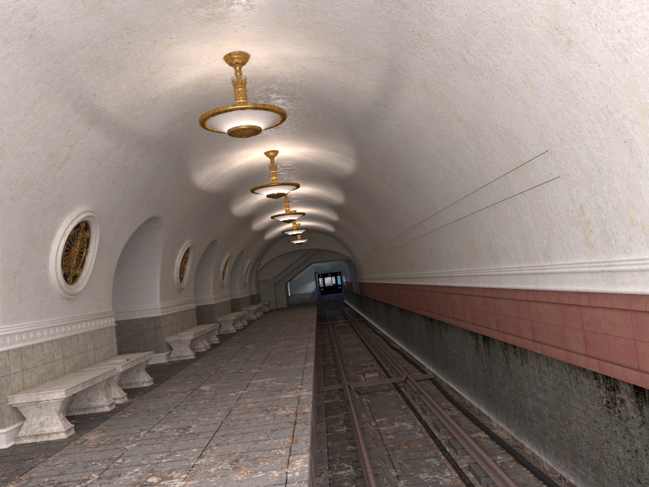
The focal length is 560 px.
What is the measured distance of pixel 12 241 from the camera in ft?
19.8

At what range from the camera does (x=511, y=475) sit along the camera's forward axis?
6.13 metres

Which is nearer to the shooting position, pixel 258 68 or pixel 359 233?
pixel 258 68

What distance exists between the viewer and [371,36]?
554 cm

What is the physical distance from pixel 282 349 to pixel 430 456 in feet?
15.9

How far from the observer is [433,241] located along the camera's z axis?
33.3 ft

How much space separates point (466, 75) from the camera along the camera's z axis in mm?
5113

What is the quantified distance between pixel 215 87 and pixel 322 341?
15.5 m

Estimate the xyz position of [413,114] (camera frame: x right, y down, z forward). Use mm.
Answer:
(1090, -1578, 6879)

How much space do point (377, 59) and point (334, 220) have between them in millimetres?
16307

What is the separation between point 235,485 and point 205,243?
11.9 meters

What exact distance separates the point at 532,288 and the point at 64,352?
5.77 meters

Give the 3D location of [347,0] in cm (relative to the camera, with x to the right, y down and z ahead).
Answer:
(21, -217, 502)

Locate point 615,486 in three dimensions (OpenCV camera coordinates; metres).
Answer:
(2.49, 2.08, 4.82)

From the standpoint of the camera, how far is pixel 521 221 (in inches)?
229

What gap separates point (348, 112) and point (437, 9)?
3693 mm

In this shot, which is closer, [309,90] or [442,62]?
[442,62]

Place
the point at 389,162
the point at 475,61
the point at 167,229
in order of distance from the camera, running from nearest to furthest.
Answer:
1. the point at 475,61
2. the point at 389,162
3. the point at 167,229

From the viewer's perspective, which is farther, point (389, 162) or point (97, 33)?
point (389, 162)

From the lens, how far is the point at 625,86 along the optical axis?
3438 mm

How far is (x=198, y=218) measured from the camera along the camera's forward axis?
13.2 meters

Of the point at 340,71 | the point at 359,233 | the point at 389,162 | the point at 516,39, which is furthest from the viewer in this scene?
the point at 359,233

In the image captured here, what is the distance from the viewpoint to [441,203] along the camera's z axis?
8.58 metres
